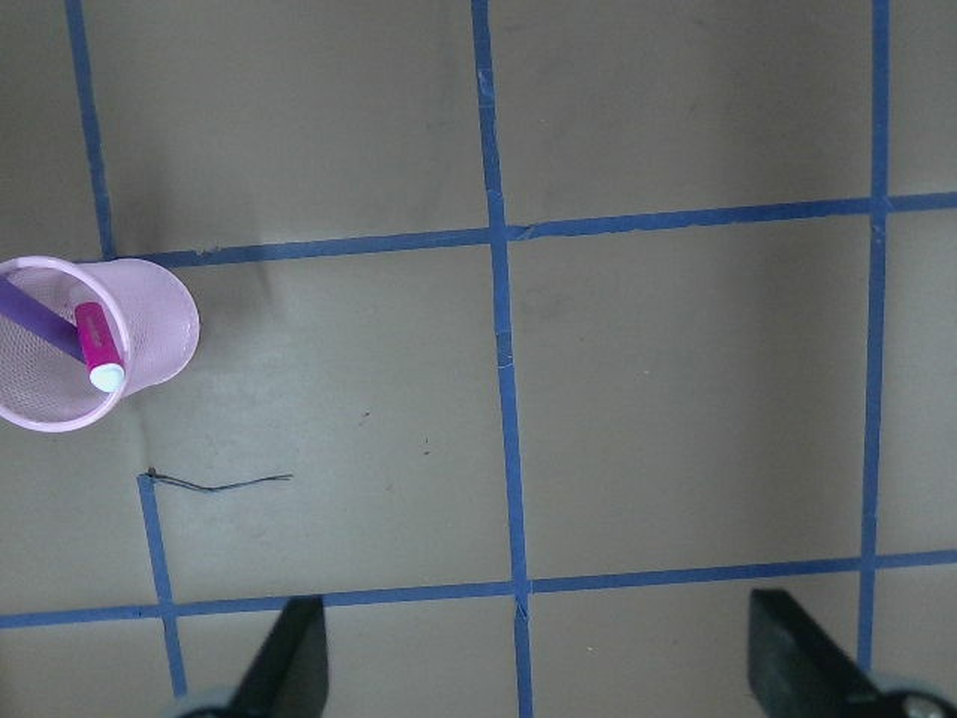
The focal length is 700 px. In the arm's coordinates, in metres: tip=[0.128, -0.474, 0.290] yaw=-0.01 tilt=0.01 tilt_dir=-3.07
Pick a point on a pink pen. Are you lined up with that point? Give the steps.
Pink pen: pixel (100, 355)
Where the gripper would land: (506, 396)
Offset right in the picture ≈ -0.200 m
Offset up in the picture ≈ 0.043 m
Picture right, in the arm's axes = (cos(yaw), sin(yaw)) = (cos(-0.01), sin(-0.01)) = (1.000, -0.010)
Picture up, in the arm's axes = (-sin(yaw), cos(yaw)) = (0.010, 1.000)
Move = offset right × picture right + offset up × picture up = -0.200 × (1.000, -0.010) + 0.043 × (0.010, 1.000) = (-0.200, 0.045) m
Target = tip + move = (0.128, -0.474) + (-0.200, 0.045) = (-0.072, -0.429) m
Distance to move = √((-0.200)² + 0.045²) = 0.205 m
Lined up (within 0.02 m)? 0.205 ≥ 0.02, so no
